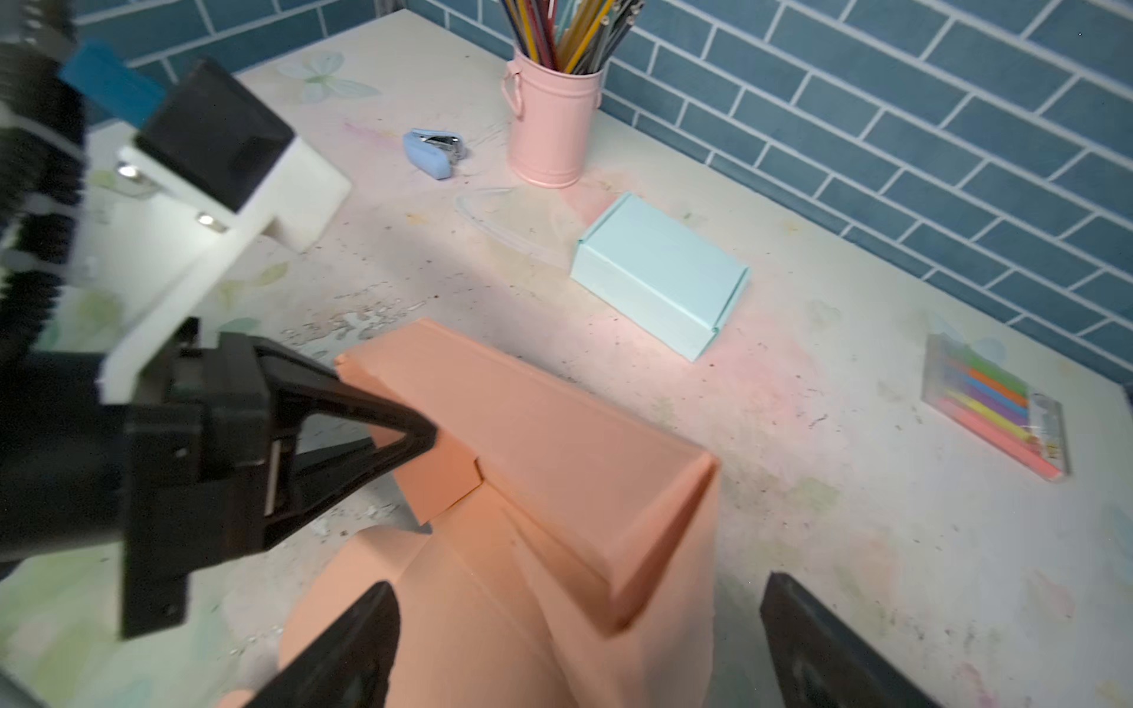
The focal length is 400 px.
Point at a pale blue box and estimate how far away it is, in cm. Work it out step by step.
Location: (667, 278)
Opposite edges: (590, 227), (727, 319)
Span in pixels = √((727 - 590)² + (319 - 227)²) = 165 px
Physical span ≈ 15.4 cm
Depth = focal length · physical span / span in pixels = 400 · 15.4 / 165 = 37.3 cm
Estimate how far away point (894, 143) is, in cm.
48.6
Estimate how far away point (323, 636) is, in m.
0.07
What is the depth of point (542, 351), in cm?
36.1
